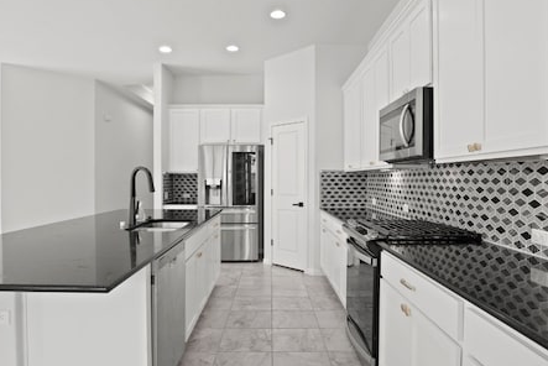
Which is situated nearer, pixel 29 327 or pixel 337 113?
pixel 29 327

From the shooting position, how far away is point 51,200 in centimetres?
646

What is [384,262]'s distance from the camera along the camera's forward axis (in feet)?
7.19

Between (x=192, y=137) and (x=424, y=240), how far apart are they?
4828 millimetres

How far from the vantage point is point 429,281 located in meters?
1.59

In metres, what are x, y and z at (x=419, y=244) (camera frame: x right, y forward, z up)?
(0.81, 2.16, -0.34)

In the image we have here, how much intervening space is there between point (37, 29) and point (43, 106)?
2.05m

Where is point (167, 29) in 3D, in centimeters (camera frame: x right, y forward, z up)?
(-128, 473, 185)

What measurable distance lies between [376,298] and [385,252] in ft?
1.04

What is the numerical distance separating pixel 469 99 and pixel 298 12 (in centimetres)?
286

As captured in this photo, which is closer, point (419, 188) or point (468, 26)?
point (468, 26)

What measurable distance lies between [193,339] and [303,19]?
3.50m

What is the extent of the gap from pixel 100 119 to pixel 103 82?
68cm

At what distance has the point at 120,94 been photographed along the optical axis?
7967mm

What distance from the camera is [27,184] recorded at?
6.20 meters

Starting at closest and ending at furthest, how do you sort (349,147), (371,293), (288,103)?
(371,293), (349,147), (288,103)

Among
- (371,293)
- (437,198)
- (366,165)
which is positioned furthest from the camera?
(366,165)

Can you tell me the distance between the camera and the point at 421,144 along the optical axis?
2.31 meters

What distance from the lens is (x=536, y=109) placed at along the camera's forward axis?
4.61 ft

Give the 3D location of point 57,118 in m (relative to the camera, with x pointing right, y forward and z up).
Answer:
(-3.65, 6.55, 1.09)

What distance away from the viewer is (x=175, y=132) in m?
6.39

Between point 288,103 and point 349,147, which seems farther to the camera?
point 288,103

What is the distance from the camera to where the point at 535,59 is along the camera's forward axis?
140cm
